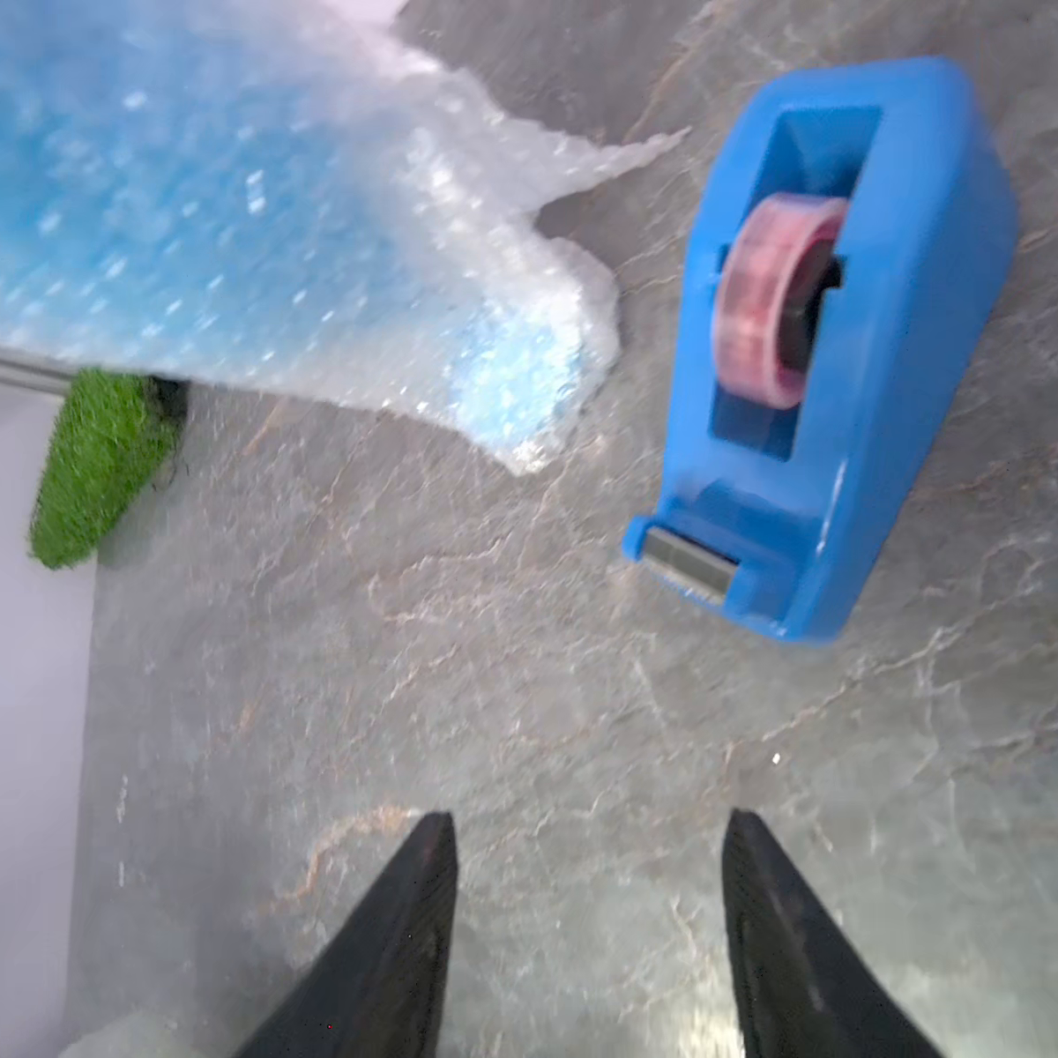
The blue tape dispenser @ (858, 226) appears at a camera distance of 11.4 cm.
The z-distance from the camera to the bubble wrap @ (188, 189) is 11.4 cm.
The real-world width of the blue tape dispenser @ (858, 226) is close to 6.7 cm.
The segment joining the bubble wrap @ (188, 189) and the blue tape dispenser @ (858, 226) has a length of 12.9 cm.
